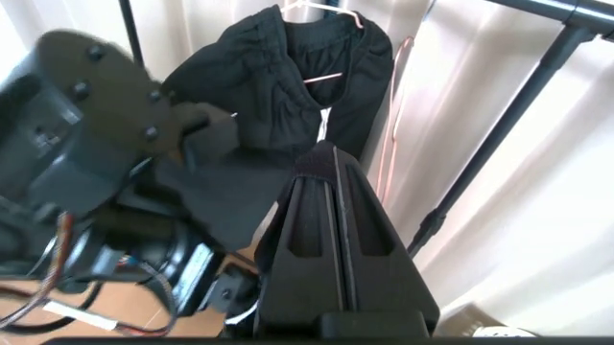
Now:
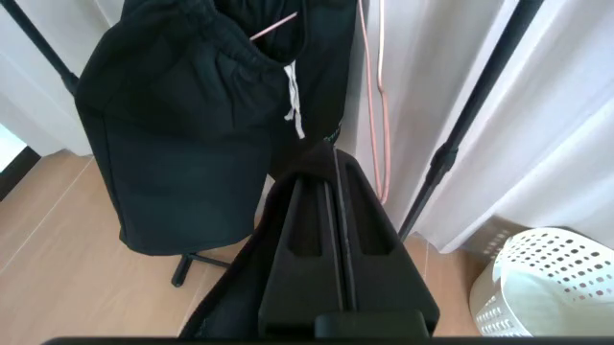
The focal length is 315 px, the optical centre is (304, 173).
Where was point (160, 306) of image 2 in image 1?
[129, 303]
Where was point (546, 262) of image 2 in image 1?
out of view
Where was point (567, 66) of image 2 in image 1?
[551, 176]
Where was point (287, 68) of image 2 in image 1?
[323, 111]
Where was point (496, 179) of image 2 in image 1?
[478, 265]
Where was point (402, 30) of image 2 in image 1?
[421, 110]
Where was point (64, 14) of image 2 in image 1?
[151, 25]
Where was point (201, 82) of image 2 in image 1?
[257, 102]
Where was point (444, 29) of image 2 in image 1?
[456, 119]
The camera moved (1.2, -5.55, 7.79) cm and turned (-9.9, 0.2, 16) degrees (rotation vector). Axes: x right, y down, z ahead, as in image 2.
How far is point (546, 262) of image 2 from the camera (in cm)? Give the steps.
In image 1: out of view, so can't triangulate
Estimated depth ≈ 110.4 cm
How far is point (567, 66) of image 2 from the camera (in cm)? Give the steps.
In image 1: (551, 176)
Lens distortion: small
With the camera's turn undone = (551, 176) rotated by (9.9, -0.2, -16) degrees = (541, 51)
Disparity in x = 541 - 567 = -26 px
Pixels from centre = 541 - 304 = 237 px
Depth = (focal length · move right - pixels from centre · move ahead) / disparity = (315 · 1.2 - 237 · 7.79) / (-26) = (378 - 1846.23) / (-26) = -1468.23 / (-26) = 56.5 cm
